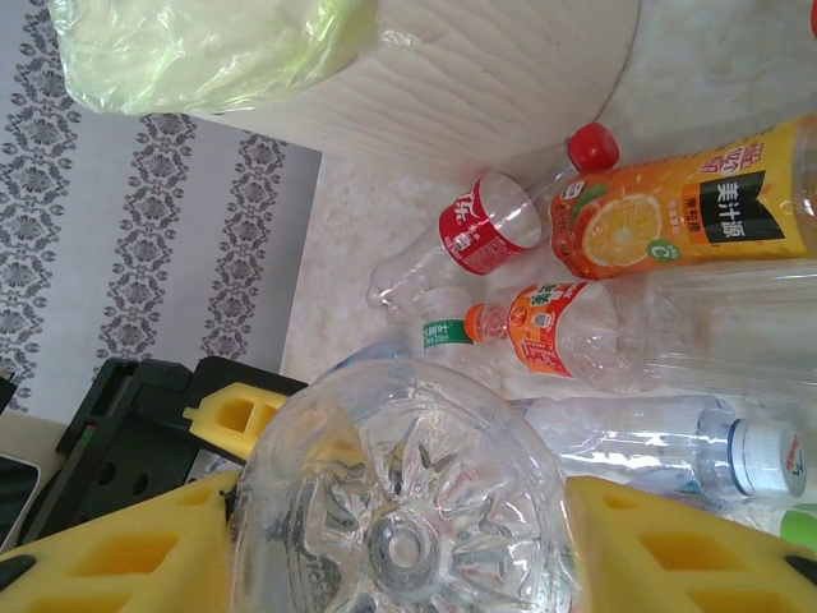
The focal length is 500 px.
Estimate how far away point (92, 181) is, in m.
0.65
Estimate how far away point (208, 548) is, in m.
0.07
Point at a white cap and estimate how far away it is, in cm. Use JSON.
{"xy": [767, 454], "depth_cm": 20.4}
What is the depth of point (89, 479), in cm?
14.9
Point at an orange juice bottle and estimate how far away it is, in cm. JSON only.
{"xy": [738, 201], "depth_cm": 21.2}
